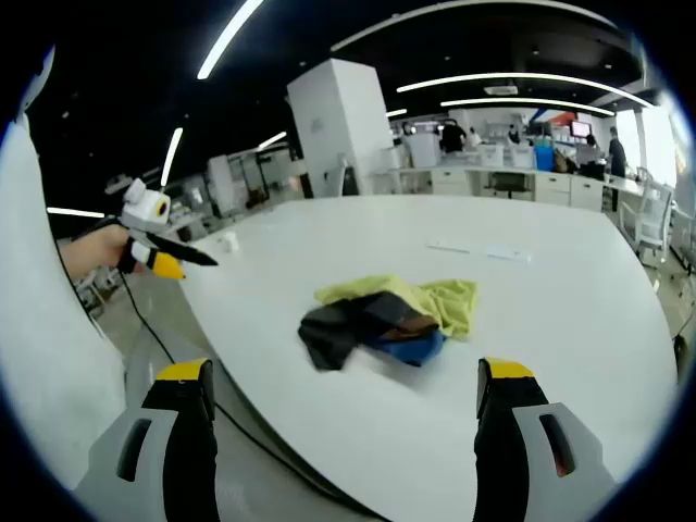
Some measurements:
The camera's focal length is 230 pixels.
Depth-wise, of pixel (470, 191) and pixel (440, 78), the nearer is pixel (470, 191).
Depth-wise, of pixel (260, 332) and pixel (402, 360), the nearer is pixel (402, 360).
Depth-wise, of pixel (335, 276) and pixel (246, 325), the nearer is pixel (246, 325).
